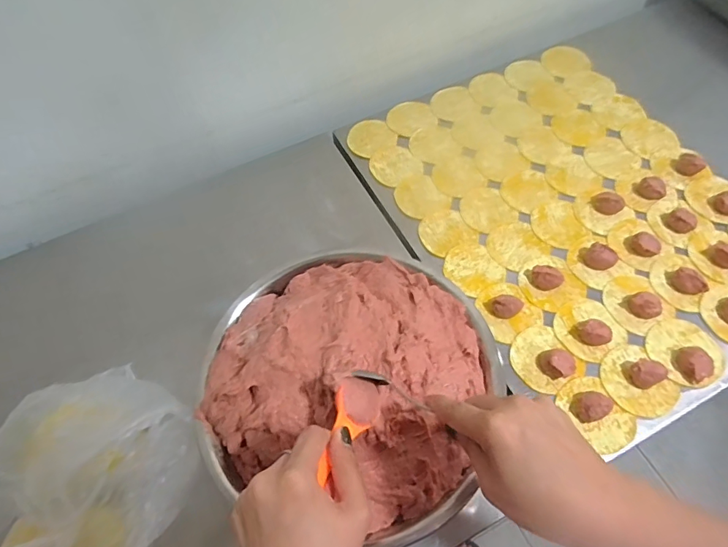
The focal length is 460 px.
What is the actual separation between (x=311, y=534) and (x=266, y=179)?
59.3cm

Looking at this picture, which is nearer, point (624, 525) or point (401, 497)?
point (624, 525)

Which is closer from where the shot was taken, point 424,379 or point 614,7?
point 424,379

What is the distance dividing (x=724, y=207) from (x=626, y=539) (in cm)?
58.8

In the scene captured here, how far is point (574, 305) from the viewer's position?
590 millimetres

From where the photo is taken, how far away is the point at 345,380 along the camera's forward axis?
349 mm

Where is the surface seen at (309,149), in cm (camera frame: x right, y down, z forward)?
(-9.1, -20.7, 76.6)

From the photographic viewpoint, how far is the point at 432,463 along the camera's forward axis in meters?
0.38

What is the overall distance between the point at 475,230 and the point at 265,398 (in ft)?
1.30

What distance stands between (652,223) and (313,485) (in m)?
0.60

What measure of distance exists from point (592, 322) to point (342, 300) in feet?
1.06

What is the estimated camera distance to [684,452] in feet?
4.02

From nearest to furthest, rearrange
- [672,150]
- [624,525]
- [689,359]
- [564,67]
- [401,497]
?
[624,525] → [401,497] → [689,359] → [672,150] → [564,67]

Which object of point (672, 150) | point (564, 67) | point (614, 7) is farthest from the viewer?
point (614, 7)

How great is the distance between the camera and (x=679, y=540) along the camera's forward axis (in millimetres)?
241

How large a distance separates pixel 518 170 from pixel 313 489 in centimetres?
57.6

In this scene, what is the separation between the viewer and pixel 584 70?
2.676 feet

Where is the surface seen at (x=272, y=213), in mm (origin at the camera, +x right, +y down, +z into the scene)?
(-145, -95, 730)

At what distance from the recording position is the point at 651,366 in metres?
0.52

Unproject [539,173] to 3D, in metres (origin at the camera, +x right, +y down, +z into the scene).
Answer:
(0.268, -0.153, 0.702)

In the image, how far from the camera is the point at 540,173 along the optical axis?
0.70m

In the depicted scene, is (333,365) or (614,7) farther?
(614,7)

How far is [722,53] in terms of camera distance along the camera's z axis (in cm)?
85.3
